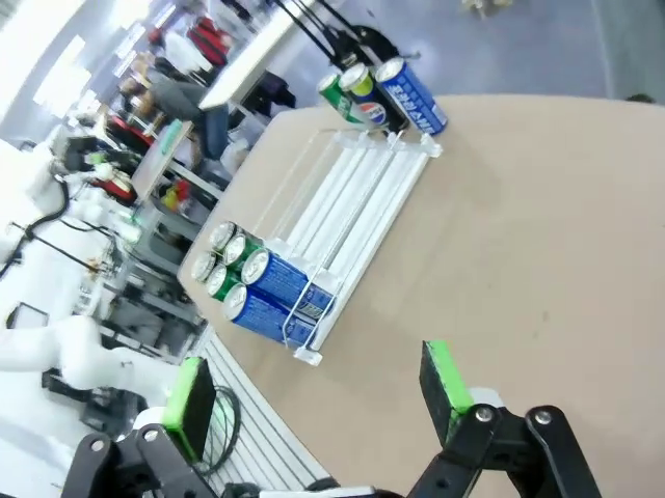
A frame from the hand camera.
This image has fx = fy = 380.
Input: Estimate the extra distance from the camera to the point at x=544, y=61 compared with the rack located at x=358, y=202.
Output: 98 cm
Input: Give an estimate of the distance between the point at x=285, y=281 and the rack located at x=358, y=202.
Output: 21 cm
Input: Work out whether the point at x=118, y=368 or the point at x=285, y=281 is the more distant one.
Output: the point at x=118, y=368
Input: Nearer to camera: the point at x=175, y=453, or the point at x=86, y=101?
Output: the point at x=175, y=453
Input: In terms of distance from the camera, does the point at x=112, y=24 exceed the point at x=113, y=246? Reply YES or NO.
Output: YES
